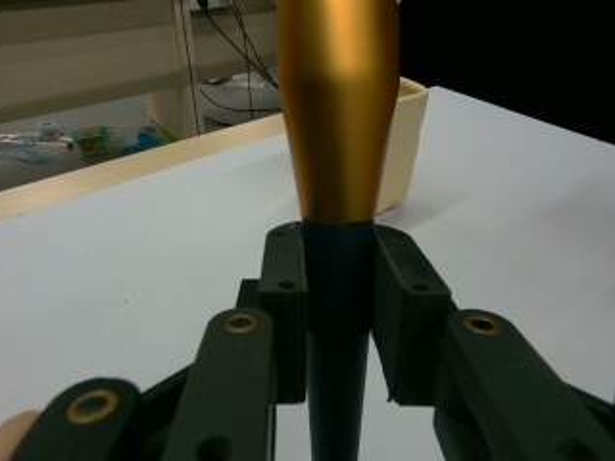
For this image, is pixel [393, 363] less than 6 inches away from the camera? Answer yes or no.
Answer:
Yes.
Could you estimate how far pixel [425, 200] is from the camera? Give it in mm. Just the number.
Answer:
408
